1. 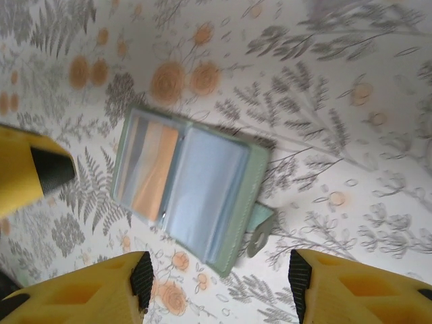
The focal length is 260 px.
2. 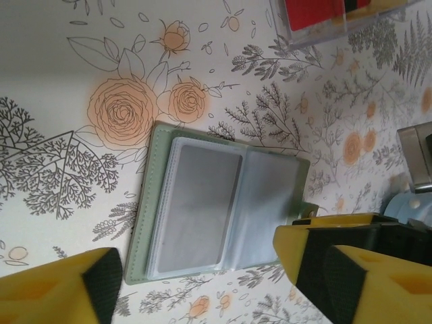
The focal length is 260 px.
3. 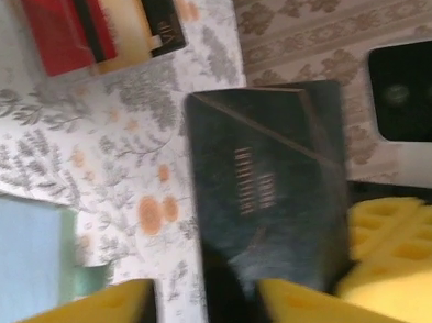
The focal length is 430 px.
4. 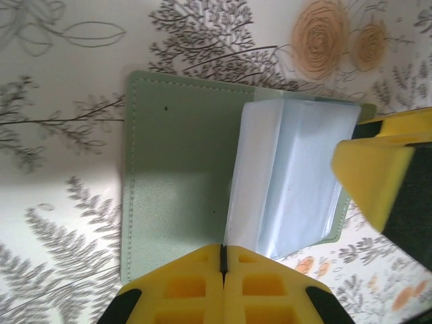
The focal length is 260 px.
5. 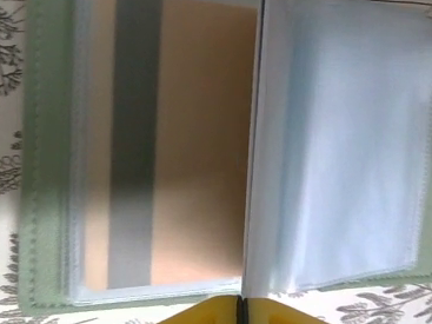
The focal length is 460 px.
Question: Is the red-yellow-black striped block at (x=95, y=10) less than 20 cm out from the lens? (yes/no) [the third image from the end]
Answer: no

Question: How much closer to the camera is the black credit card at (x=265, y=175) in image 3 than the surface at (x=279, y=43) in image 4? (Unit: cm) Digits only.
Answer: 3.2

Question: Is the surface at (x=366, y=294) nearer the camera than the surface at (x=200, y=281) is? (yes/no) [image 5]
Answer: no

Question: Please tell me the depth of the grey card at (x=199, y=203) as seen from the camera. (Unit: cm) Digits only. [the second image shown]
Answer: 18.1

